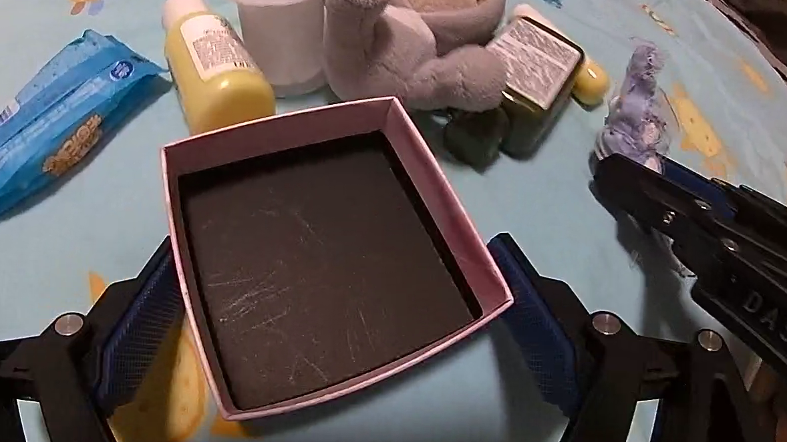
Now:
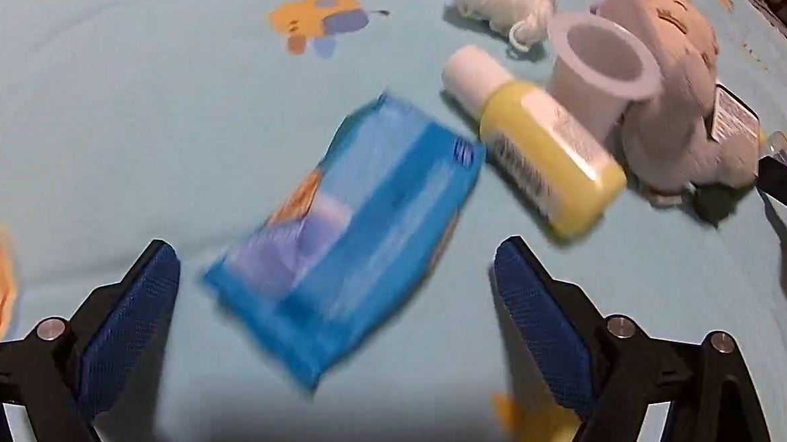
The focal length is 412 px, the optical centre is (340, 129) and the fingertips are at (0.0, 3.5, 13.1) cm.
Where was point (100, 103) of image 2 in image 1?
out of view
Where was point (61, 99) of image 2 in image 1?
out of view
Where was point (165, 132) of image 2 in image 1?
out of view
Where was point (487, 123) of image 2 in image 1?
[164, 49]
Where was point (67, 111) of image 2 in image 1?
out of view
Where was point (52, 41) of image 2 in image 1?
out of view
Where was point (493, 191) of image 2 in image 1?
[161, 105]
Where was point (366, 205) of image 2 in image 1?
[27, 103]
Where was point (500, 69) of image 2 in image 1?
[198, 5]
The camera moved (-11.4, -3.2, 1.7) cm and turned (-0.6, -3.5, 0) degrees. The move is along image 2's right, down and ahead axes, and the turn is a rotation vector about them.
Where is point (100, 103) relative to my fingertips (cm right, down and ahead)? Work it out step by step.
Match in image 1: out of view, so can't triangulate
Estimated depth ≈ 14.5 cm
Right of the camera ≈ -9.6 cm
Down from the camera ≈ -1.0 cm
Offset = (right, down, depth) − fingertips = (-9.6, -1.0, 14.5) − (0.0, 3.5, 13.1) = (-9.6, -4.5, 1.4) cm
Between the fingers? no
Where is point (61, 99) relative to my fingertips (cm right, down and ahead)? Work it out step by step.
Match in image 1: out of view, so can't triangulate
Estimated depth ≈ 14.5 cm
Right of the camera ≈ -11.8 cm
Down from the camera ≈ -1.3 cm
Offset = (right, down, depth) − fingertips = (-11.8, -1.3, 14.5) − (0.0, 3.5, 13.1) = (-11.8, -4.8, 1.4) cm
Between the fingers? no
